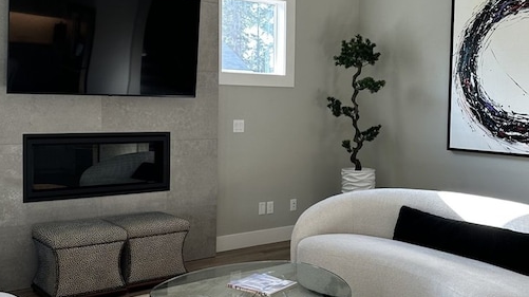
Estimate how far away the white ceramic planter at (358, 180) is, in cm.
562.5
